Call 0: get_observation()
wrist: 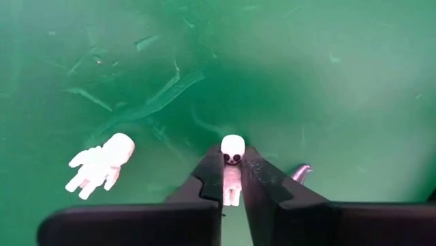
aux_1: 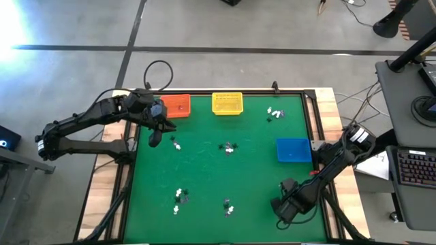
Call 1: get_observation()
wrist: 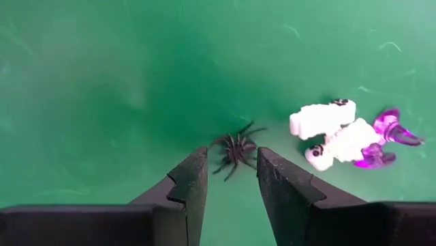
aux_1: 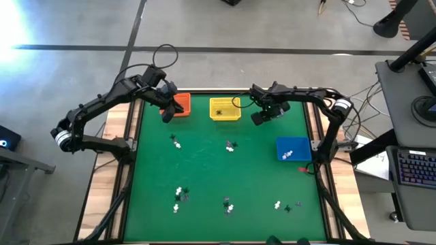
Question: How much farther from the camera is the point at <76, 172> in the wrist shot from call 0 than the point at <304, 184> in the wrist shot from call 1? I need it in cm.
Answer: 3.2 centimeters

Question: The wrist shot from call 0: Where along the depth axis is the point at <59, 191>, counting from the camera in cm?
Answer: 10.4 centimeters

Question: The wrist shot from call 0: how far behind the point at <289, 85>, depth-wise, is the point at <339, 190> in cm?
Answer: 2.9 centimeters

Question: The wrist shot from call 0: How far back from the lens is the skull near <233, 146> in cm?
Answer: 10.0 centimeters

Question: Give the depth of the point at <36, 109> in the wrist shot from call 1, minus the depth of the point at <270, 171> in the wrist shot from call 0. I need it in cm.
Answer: 2.4 centimeters

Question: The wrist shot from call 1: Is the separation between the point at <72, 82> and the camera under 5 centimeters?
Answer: no

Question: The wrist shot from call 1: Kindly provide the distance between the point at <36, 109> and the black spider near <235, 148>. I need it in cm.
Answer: 9.7 centimeters

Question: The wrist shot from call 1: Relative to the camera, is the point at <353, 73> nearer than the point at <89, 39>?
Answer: no

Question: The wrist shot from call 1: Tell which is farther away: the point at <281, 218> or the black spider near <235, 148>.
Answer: the black spider near <235, 148>

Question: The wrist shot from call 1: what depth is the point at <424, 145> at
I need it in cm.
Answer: 13.7 centimeters

